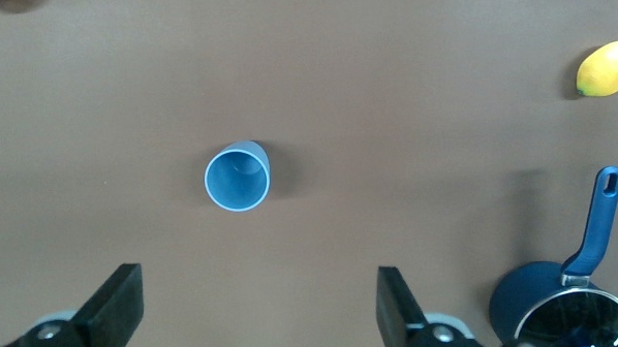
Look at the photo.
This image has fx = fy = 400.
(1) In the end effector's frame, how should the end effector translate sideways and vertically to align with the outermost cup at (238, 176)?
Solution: Left 60 millimeters, then down 54 millimeters
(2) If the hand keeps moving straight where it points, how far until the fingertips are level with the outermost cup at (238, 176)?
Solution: ~414 millimeters
